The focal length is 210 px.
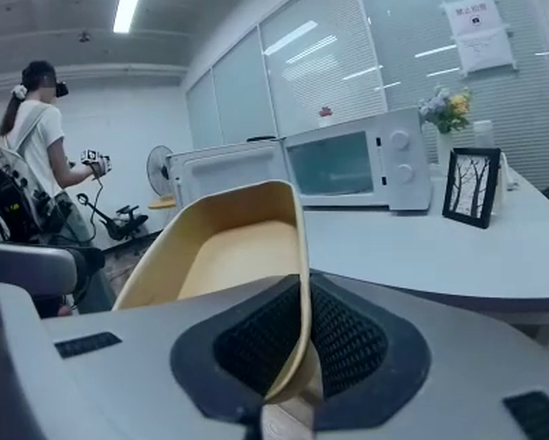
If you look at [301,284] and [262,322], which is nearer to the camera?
[262,322]

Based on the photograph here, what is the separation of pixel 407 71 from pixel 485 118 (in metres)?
0.563

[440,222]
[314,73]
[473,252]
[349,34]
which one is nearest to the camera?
[473,252]

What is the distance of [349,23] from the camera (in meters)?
0.993

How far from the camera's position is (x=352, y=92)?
3.994 feet

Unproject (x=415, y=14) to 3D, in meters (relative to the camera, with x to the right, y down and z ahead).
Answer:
(0.843, -1.224, 0.681)

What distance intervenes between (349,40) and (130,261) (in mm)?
3359

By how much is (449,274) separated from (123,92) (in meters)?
4.268

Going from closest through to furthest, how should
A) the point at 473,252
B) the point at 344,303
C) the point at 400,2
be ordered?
the point at 344,303 < the point at 473,252 < the point at 400,2

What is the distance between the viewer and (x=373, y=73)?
1055mm

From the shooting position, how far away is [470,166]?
301 mm

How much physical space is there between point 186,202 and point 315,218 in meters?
0.350

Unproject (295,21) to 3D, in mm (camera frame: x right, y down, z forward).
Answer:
(122, -1702, 1276)

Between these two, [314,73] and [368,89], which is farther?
[314,73]

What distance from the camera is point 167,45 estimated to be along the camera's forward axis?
8.899ft

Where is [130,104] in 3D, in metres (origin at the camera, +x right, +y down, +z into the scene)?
(-2.466, -1.748, 2.797)

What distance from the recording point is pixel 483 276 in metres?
0.195

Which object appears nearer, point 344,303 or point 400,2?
point 344,303

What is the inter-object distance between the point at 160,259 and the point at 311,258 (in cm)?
29.0

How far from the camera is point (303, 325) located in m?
0.104

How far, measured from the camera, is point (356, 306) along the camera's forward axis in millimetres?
80

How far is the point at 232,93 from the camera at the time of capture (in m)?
2.213

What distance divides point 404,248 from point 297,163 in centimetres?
45.3
